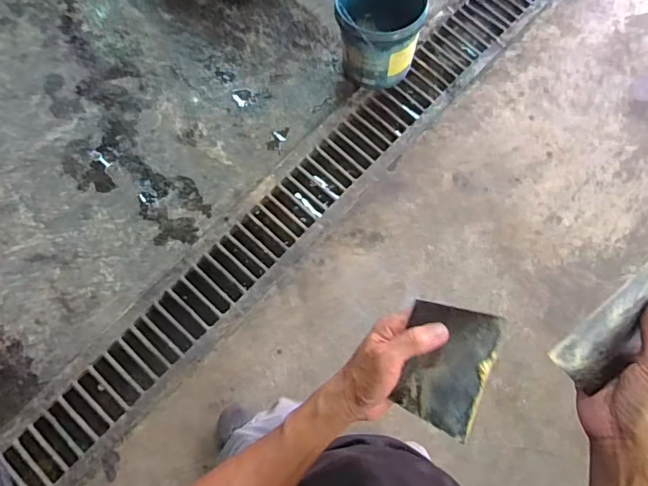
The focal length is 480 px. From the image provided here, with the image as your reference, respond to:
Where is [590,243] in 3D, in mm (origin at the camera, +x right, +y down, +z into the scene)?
(939, 0, 1654)

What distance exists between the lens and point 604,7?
1.962 metres

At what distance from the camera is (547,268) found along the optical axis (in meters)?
1.615

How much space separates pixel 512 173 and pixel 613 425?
1412 millimetres

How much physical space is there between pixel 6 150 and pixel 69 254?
0.468m

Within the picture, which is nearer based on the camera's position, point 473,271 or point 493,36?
point 473,271

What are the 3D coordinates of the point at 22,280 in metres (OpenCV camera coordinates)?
(-0.991, 0.123, 1.587)

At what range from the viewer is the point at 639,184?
1.719 meters

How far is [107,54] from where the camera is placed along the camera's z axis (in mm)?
1860

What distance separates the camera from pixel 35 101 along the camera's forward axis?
1768 millimetres

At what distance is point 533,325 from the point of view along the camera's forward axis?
5.089 ft

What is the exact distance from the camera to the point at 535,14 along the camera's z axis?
1943mm

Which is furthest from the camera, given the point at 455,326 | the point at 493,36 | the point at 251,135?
the point at 493,36

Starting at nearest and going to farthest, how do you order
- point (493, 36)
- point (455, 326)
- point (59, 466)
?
point (455, 326) < point (59, 466) < point (493, 36)

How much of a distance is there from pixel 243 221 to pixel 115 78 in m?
0.753

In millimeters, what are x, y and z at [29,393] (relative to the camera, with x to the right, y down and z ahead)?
(-907, 464, 1491)

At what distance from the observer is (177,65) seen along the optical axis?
183.8 centimetres

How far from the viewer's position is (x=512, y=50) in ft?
6.276

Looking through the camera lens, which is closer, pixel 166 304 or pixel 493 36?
pixel 166 304

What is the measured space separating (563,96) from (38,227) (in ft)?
6.442

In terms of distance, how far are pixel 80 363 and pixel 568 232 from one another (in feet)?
5.535

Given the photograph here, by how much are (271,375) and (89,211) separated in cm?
84.5
